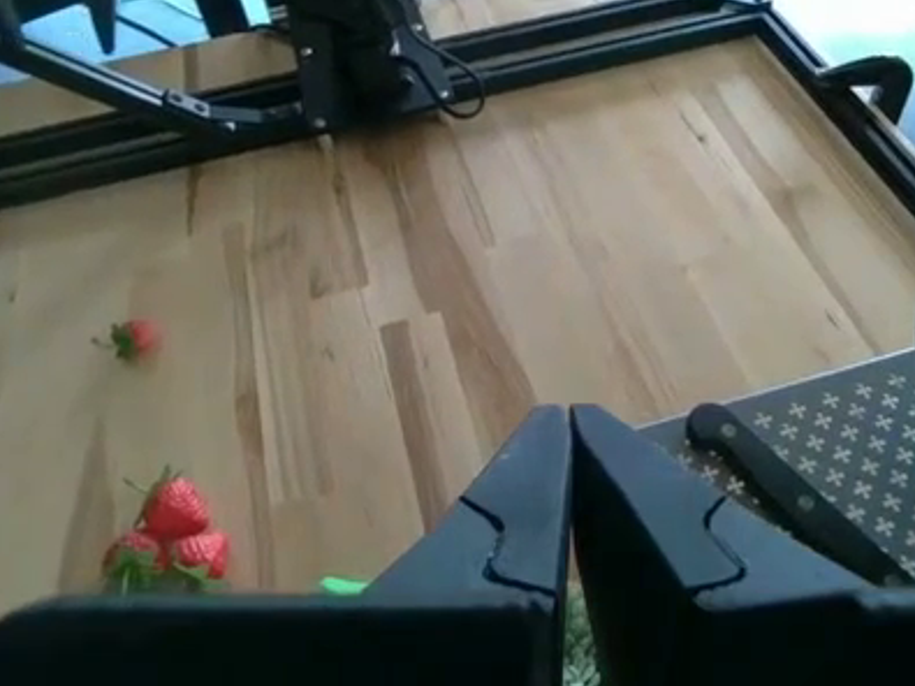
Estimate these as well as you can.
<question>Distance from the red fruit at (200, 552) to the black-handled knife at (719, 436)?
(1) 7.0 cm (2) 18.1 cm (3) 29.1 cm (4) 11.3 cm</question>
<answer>(3)</answer>
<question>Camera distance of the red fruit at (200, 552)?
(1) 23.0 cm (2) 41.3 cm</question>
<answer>(2)</answer>
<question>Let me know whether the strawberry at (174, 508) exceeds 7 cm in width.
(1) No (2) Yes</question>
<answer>(1)</answer>
